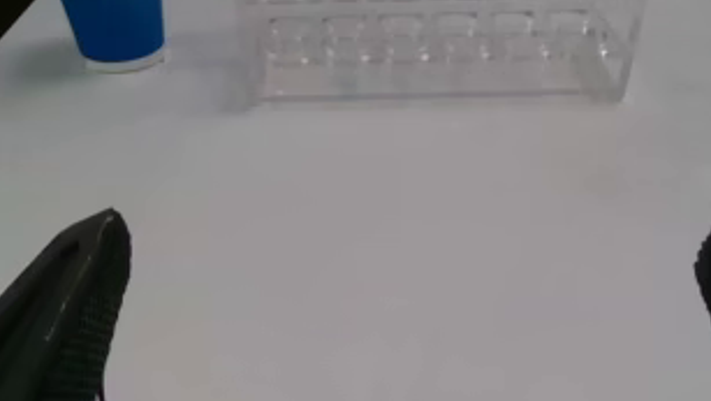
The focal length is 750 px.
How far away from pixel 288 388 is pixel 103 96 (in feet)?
0.928

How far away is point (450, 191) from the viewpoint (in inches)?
15.61

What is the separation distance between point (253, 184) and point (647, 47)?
0.308 metres

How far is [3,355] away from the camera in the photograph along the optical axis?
8.6 cm

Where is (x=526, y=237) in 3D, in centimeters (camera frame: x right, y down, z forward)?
(8.3, 1.8, 36.4)

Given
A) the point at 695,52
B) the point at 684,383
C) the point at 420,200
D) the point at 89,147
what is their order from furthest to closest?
the point at 695,52 → the point at 89,147 → the point at 420,200 → the point at 684,383

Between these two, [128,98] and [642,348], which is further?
[128,98]

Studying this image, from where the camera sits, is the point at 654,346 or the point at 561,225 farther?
the point at 561,225

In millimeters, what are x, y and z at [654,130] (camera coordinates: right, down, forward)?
(174, -40, 444)

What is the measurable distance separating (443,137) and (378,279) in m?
0.128

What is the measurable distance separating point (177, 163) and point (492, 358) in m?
0.215

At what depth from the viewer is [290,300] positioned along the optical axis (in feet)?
1.081

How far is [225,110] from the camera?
0.473m

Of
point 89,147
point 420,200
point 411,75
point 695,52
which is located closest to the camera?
point 420,200

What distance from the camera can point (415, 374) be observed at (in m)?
0.294

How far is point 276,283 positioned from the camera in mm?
339

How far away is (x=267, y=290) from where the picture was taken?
1.096 feet

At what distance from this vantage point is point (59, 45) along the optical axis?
56.0 centimetres

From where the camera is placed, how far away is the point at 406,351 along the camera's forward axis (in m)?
0.304

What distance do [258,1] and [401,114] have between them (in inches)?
4.24

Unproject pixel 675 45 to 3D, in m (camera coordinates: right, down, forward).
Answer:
(0.224, -0.108, 0.539)

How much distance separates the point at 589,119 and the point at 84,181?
0.965ft

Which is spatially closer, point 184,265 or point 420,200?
point 184,265
